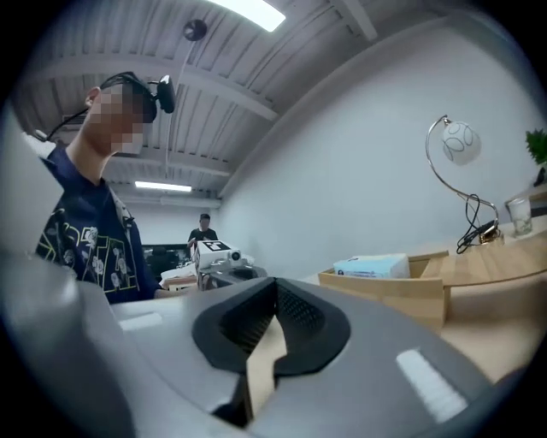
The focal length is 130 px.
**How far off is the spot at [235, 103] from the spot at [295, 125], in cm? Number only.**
114.6

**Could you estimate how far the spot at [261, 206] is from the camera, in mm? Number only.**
2259

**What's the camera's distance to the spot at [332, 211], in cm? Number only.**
127.0

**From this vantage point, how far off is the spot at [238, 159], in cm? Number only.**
289.3

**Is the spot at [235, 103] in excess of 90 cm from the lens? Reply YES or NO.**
YES.

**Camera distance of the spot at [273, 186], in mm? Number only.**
2006

